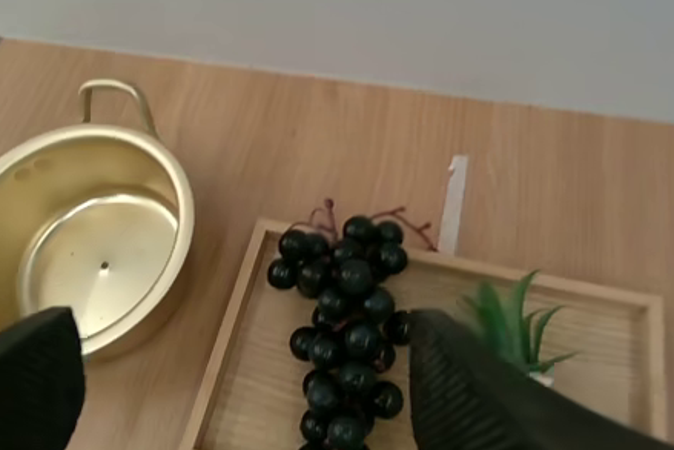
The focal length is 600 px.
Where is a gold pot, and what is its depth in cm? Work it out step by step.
Position in the image: (79, 220)
Edges: (0, 158), (151, 332)
Size in the image = sqrt((151 - 0)^2 + (332 - 158)^2) = 230 px
Actual size ≈ 15.8 cm
Depth = focal length * actual size / size in the image = 600 * 15.8 / 230 = 41.2 cm
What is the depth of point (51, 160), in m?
0.419
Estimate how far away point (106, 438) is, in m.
0.371
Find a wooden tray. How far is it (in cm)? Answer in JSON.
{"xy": [241, 430], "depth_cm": 35.7}
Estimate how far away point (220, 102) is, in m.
0.503
